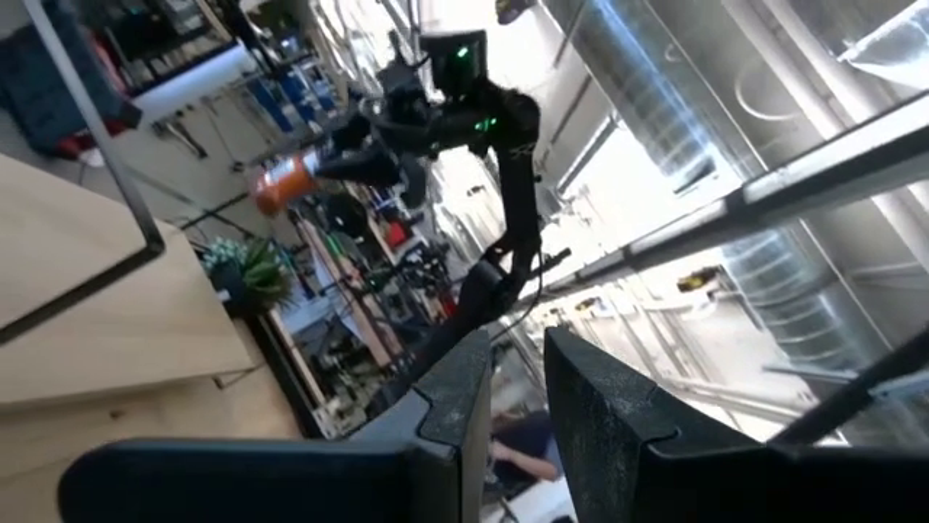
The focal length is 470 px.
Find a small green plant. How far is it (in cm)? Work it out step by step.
Position in the image: (263, 268)
Edges: (214, 242), (291, 288)
Size in pixels = √((291 - 214)² + (288 - 242)²) = 90 px
Actual size ≈ 12.9 cm
Distance = focal length × actual size / size in pixels = 470 × 12.9 / 90 = 67.4 cm
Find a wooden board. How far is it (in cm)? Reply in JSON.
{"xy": [147, 336], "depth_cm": 39.2}
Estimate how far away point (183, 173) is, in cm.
322.1
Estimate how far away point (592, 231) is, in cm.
335.5
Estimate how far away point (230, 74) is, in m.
2.403
